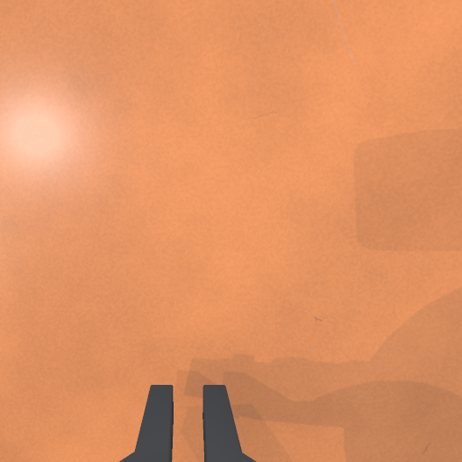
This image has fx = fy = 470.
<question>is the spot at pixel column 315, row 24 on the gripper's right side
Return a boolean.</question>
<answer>true</answer>
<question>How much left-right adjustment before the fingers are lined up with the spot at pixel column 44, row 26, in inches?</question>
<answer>left: 1.5 in</answer>
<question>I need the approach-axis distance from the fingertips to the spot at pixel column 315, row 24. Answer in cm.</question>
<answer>3.0 cm</answer>
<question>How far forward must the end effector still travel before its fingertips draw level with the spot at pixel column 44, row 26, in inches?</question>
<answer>1.4 in</answer>
